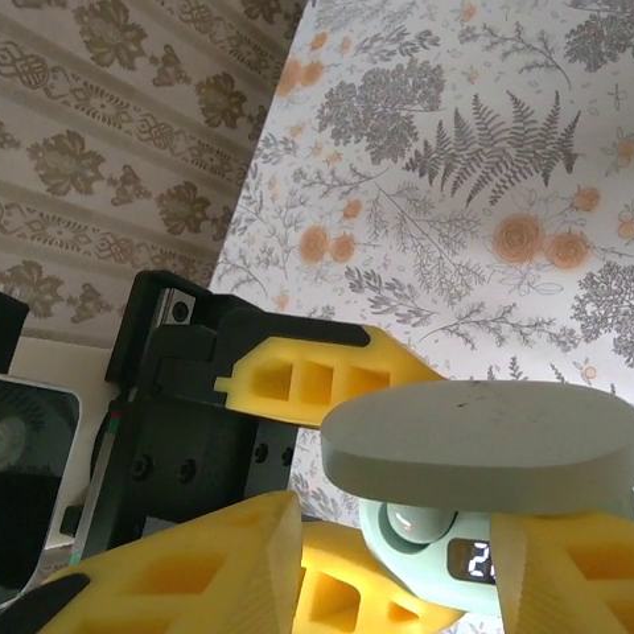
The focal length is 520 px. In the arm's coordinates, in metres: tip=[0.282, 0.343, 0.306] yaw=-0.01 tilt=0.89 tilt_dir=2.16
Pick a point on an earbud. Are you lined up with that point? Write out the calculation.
Earbud: pixel (419, 525)
Where the gripper would land if lowered straight down: (440, 505)
Gap right in the picture: about -0.005 m
Gap up in the picture: about -0.004 m
Picture right, in the arm's axes = (cos(yaw), sin(yaw)) = (cos(-0.01), sin(-0.01)) = (1.000, -0.010)
Picture up, in the arm's axes = (-sin(yaw), cos(yaw)) = (0.010, 1.000)
Move = gap right * picture right + gap up * picture up = -0.005 * (1.000, -0.010) + (-0.004) * (0.010, 1.000) = (-0.005, -0.004) m
Target = tip + move = (0.282, 0.343) + (-0.005, -0.004) = (0.277, 0.339) m
Length of the move = sqrt((-0.005)^2 + (-0.004)^2) = 0.006 m
Lined up (within 0.02 m)? 0.006 < 0.02, so yes
